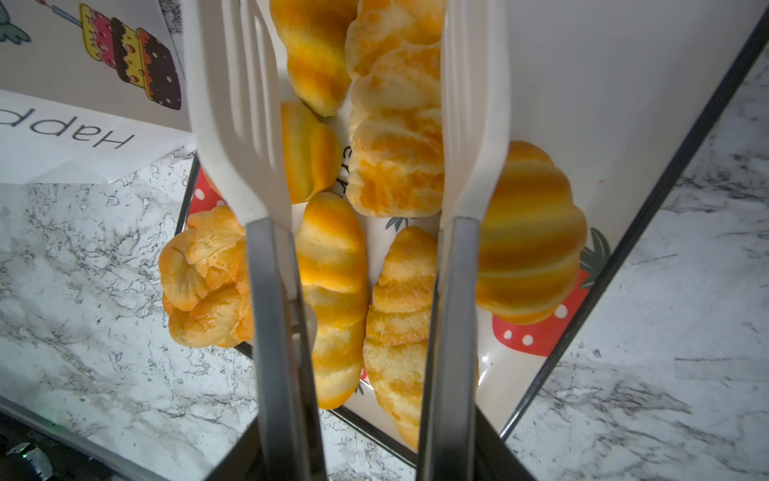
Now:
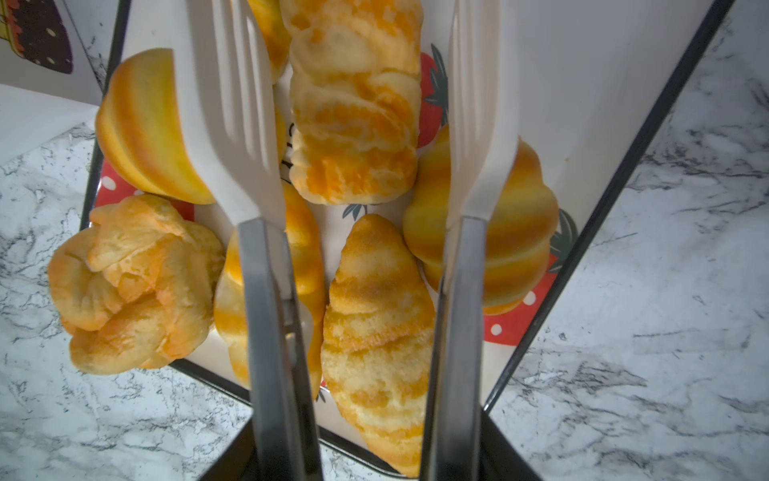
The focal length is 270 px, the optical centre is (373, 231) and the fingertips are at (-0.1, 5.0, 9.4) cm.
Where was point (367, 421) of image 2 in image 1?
[403, 409]
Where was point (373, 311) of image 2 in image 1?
[412, 311]
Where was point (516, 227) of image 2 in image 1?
[543, 242]
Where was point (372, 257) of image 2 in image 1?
[412, 264]
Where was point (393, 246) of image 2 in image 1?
[431, 255]
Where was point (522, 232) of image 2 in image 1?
[549, 247]
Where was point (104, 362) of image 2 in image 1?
[194, 336]
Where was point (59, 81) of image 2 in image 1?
[170, 115]
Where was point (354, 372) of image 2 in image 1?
[393, 364]
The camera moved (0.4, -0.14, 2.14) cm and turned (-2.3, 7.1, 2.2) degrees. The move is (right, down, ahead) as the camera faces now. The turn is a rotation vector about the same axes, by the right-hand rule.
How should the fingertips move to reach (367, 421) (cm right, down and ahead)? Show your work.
Same point in image 1: (403, 409)
Lens distortion: small
Without the rotation = (403, 409) rotated by (2.3, -7.1, -2.2) degrees = (375, 392)
Disparity in y = 392 − 421 = -29 px
Pixels from centre = 392 − 231 = 161 px
Depth = (focal length × move down − pixels from centre × move ahead) / disparity = (270 × (-0.14) − 161 × 2.14) / (-29) = (-37.8 − 344.54) / (-29) = -382.34 / (-29) = 13.2 cm
Right of the camera ≈ -0.3 cm
Down from the camera ≈ 8.7 cm
Offset = (right, down, depth) − fingertips = (-0.3, 8.7, 13.2) − (-0.1, 5.0, 9.4) = (-0.2, 3.7, 3.8) cm
Between the fingers? no
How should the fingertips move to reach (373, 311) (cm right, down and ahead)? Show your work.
Same point in image 1: (412, 311)
Lens distortion: small, but non-square pixels can throw off triangulation
Depth ≈ 12.8 cm
Right of the camera ≈ 0.0 cm
Down from the camera ≈ 3.6 cm
Offset = (right, down, depth) − fingertips = (0.0, 3.6, 12.8) − (-0.1, 5.0, 9.4) = (0.1, -1.4, 3.4) cm
Between the fingers? no
